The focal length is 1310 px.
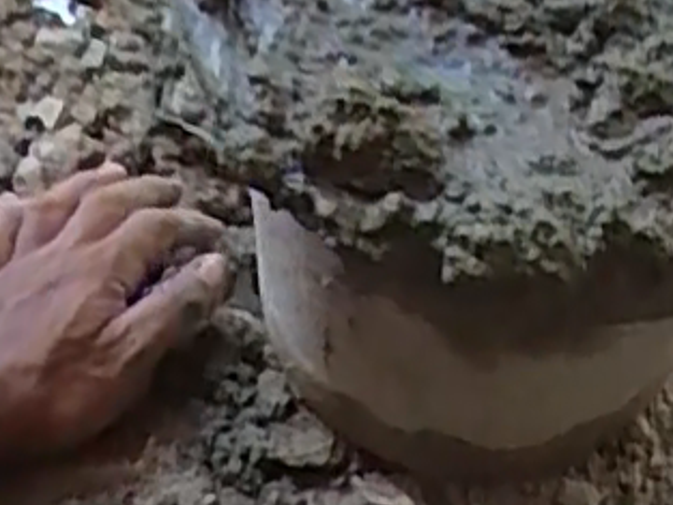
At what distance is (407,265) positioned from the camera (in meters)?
0.407

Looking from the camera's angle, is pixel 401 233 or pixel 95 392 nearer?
pixel 401 233

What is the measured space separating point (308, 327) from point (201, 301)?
0.095 m

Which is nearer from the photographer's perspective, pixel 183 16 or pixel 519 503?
pixel 183 16

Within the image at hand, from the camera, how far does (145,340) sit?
587 millimetres

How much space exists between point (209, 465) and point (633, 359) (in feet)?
0.663

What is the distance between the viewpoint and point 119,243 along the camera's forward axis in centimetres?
61.5

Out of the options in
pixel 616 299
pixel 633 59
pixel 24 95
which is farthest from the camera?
pixel 24 95

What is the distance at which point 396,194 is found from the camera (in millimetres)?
404

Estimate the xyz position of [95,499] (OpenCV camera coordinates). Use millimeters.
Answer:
(-103, 106, 572)

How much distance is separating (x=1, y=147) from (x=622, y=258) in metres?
0.460

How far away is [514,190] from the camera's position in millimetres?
399

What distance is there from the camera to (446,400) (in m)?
0.498

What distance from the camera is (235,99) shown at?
43.9cm

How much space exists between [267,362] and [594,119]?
241mm

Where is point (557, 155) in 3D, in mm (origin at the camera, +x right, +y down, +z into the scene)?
(71, -31, 416)

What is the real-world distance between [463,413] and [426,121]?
0.134 meters

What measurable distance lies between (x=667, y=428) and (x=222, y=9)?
0.287 metres

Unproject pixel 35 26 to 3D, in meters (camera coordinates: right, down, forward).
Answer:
(-0.180, -0.136, 0.823)

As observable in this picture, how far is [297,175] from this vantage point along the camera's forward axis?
41.9 cm

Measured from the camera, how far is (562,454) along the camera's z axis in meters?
0.555

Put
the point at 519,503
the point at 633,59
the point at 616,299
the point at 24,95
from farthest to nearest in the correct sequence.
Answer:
the point at 24,95
the point at 519,503
the point at 633,59
the point at 616,299

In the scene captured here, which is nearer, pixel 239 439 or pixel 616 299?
pixel 616 299
